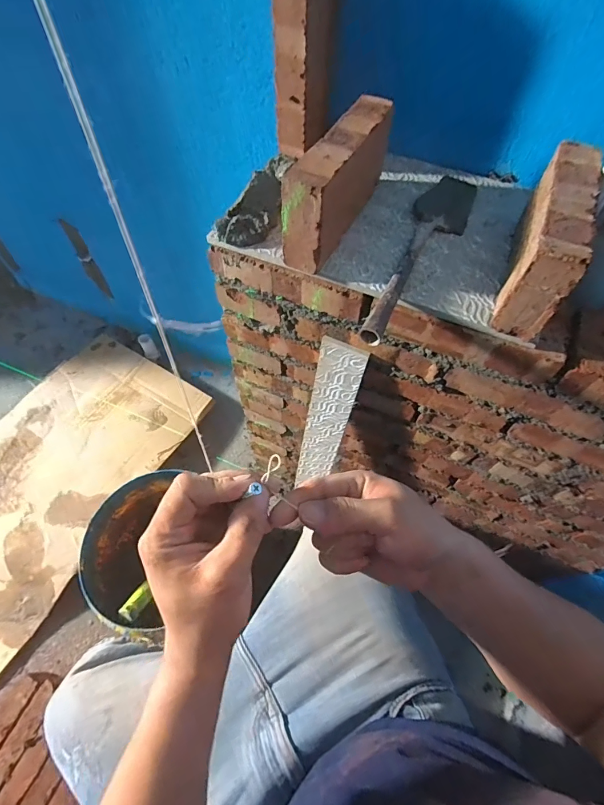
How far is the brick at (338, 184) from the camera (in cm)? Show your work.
Opposite edges: (390, 100), (283, 260)
Real span ≈ 22.7 cm
Apparent span = √((390 − 283)² + (260 − 100)²) = 192 px
Focal length ≈ 390 px
Depth = focal length × real span ÷ apparent span = 390 × 22.7 ÷ 192 = 46.1 cm
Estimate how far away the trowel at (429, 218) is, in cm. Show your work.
Opposite edges: (450, 176), (378, 344)
Real span ≈ 22.2 cm
Apparent span = √((450 − 378)² + (344 − 176)²) = 183 px
Depth = focal length × real span ÷ apparent span = 390 × 22.2 ÷ 183 = 47.3 cm
